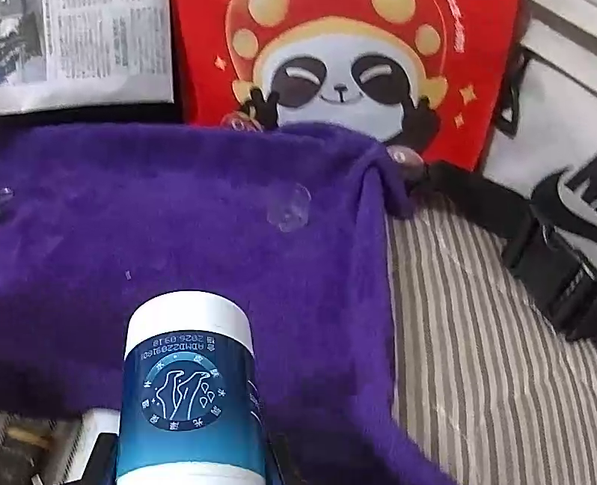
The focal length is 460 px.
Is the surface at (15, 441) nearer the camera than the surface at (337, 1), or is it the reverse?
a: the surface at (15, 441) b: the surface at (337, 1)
a: the surface at (15, 441)
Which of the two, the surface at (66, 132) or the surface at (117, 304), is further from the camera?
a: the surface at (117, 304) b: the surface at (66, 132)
b: the surface at (66, 132)
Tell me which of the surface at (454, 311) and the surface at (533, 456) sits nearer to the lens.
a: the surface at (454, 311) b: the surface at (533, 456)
b: the surface at (533, 456)
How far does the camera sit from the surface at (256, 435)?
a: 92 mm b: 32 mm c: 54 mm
a: 92 mm
